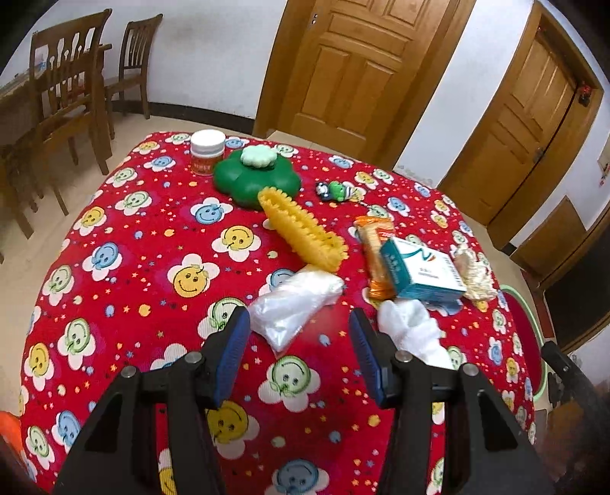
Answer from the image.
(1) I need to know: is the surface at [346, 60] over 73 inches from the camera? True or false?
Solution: false
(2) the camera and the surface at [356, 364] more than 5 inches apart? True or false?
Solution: true
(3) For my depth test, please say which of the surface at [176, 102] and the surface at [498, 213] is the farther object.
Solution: the surface at [498, 213]
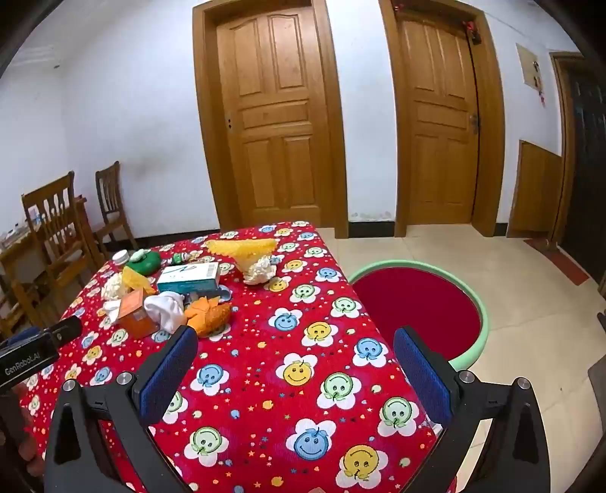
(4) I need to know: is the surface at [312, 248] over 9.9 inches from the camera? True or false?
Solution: true
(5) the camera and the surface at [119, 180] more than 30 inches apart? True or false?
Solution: true
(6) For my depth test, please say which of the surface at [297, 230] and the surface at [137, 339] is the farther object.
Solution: the surface at [297, 230]
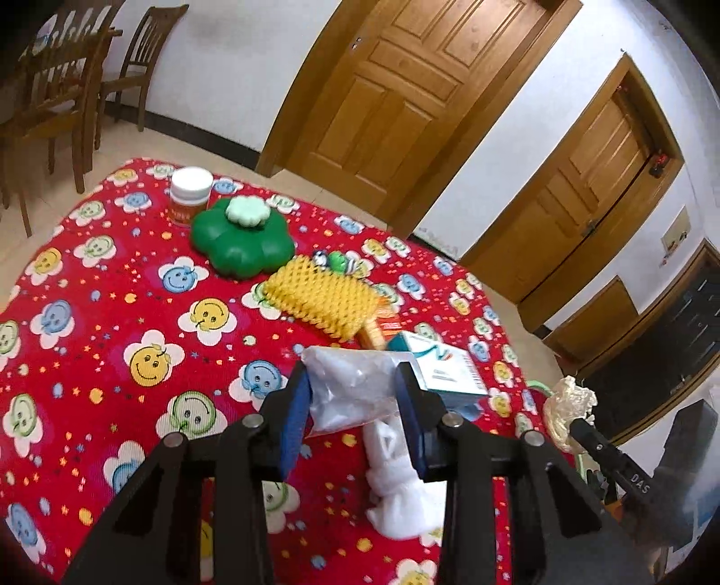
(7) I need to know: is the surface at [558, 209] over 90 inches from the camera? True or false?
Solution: false
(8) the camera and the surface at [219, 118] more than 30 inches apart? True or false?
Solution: true
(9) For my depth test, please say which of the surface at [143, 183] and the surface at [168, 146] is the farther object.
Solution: the surface at [168, 146]
